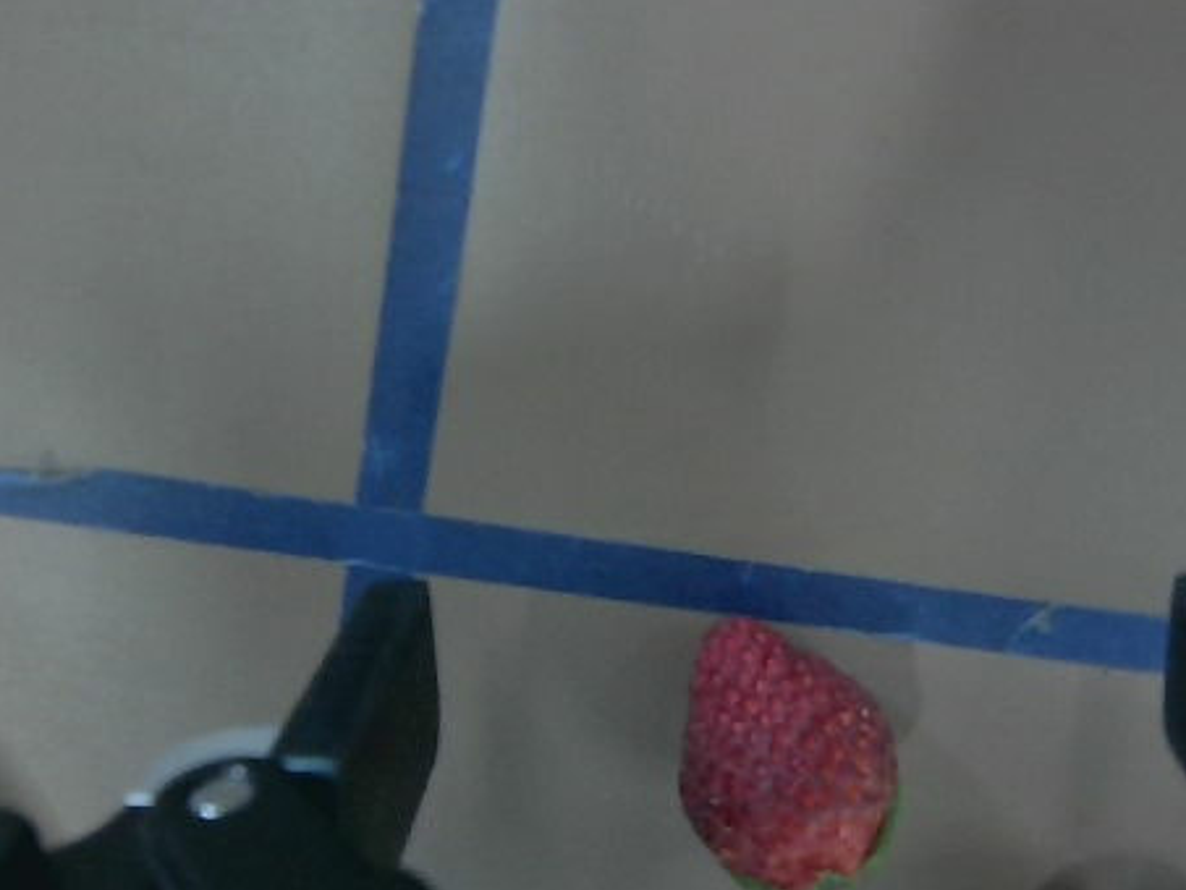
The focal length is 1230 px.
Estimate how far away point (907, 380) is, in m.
0.176
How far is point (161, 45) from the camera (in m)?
0.157
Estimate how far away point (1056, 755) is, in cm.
19.6
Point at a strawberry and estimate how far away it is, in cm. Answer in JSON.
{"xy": [789, 755], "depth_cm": 16.7}
